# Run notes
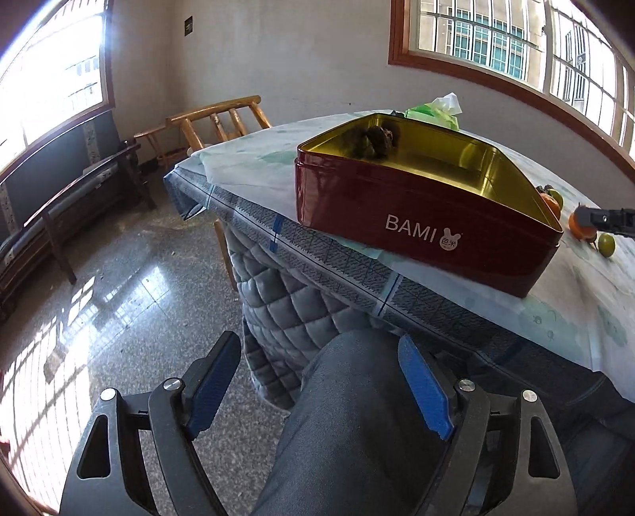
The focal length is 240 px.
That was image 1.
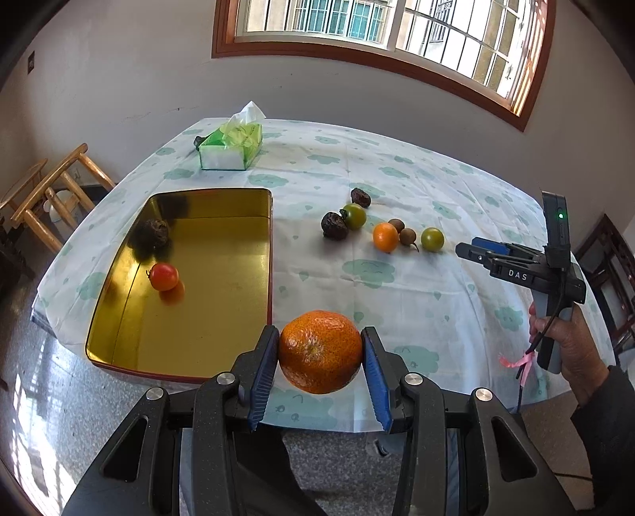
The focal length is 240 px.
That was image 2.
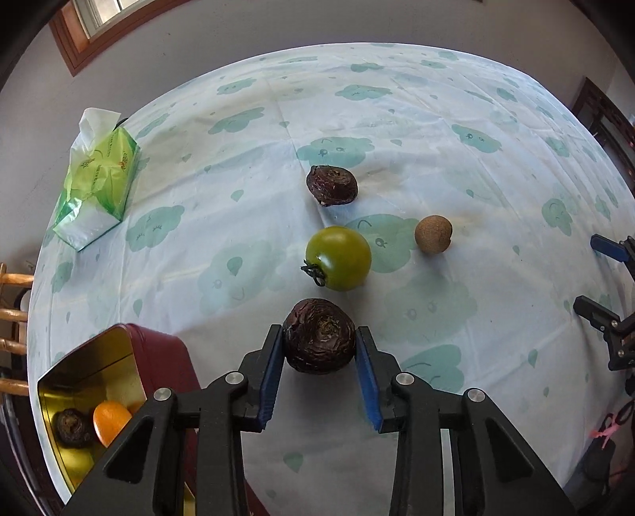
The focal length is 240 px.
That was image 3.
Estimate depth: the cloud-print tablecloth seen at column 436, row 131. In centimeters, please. 20.1
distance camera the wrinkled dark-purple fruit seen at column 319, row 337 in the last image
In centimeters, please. 10.5
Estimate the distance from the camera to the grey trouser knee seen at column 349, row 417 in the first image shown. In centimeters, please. 12.0
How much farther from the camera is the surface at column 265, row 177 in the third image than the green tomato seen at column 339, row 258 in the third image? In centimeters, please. 6.5
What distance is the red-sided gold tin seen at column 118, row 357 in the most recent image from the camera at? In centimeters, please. 12.9
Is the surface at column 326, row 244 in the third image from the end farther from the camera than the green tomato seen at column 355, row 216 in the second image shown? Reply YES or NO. NO
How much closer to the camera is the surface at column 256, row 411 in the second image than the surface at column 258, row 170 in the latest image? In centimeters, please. 12.3
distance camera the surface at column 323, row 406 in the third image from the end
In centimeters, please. 13.1
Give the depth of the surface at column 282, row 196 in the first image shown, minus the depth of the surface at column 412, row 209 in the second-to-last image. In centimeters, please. -21.8
